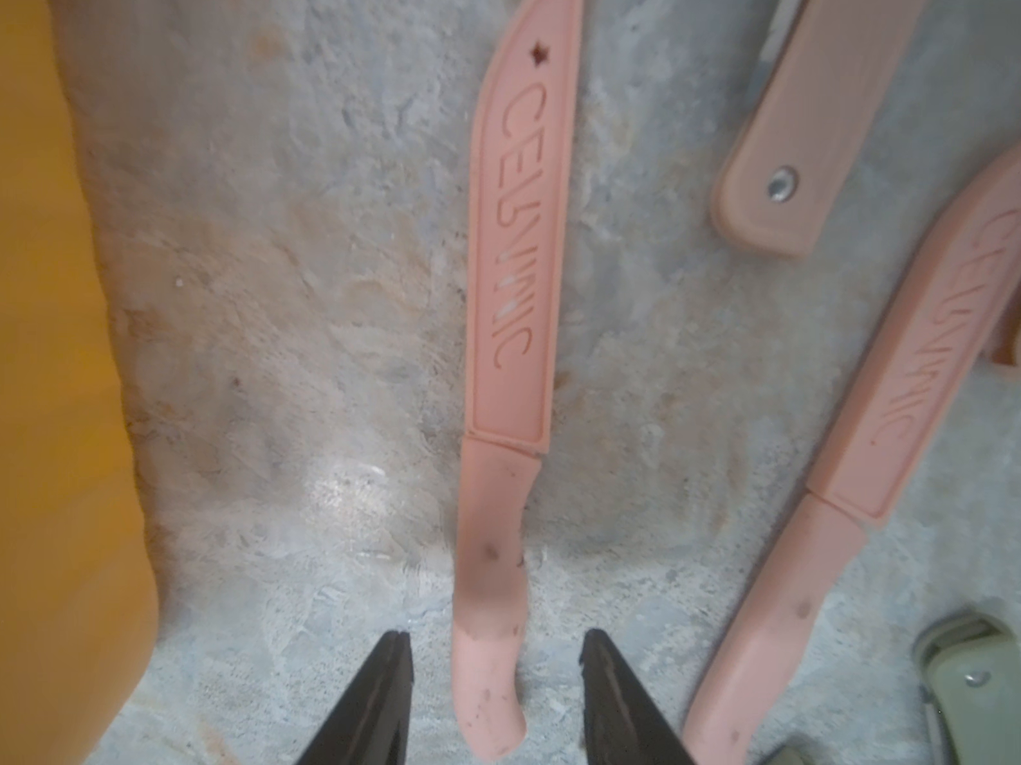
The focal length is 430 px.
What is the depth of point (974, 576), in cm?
11.8
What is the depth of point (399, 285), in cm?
9.6
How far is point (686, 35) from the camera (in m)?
0.083
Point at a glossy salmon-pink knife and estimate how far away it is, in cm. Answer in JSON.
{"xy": [525, 107], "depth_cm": 8.3}
